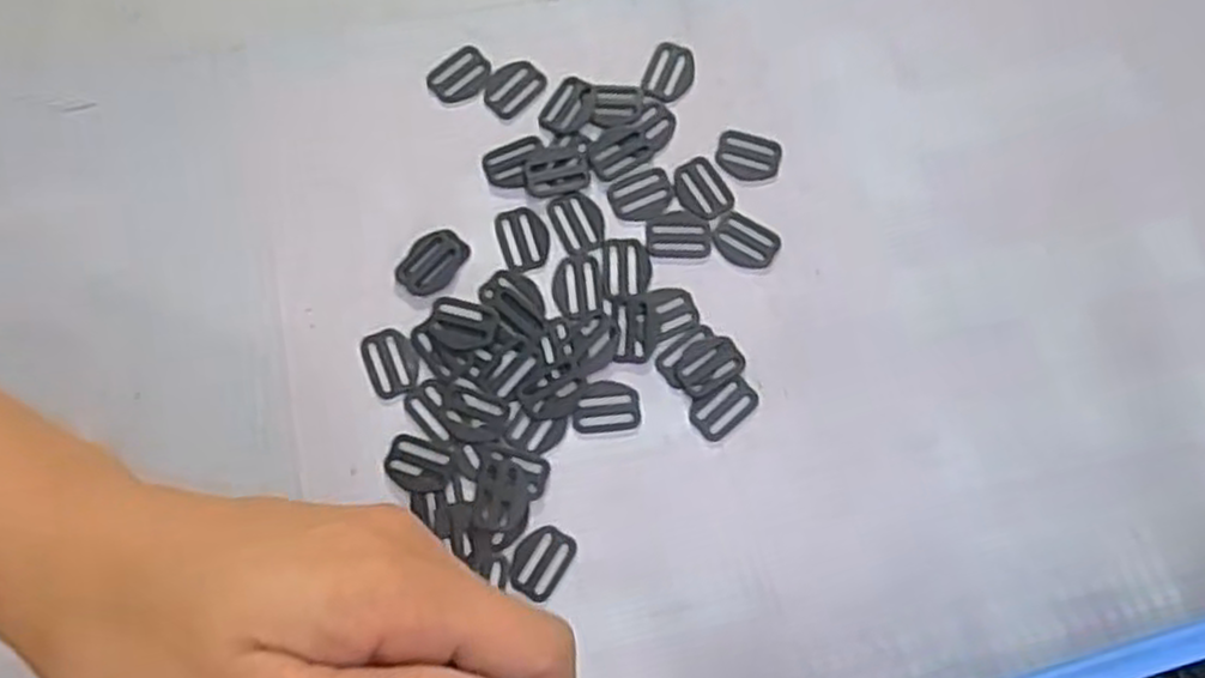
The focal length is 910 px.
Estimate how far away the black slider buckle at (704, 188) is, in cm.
46.0
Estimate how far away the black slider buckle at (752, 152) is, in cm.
46.1
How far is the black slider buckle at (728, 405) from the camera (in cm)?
43.1
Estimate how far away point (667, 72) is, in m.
0.47
